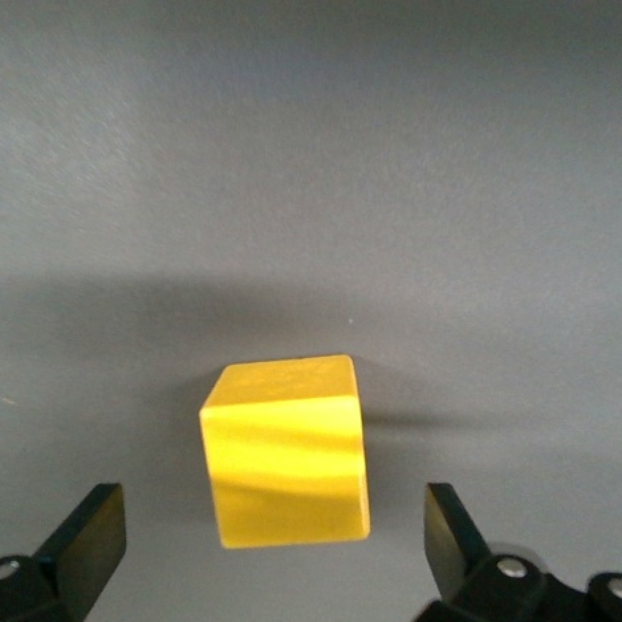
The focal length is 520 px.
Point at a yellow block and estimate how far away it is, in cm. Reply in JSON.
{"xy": [281, 421], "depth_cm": 15.5}
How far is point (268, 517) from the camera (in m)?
0.160
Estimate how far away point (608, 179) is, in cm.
18.2
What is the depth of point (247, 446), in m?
0.156
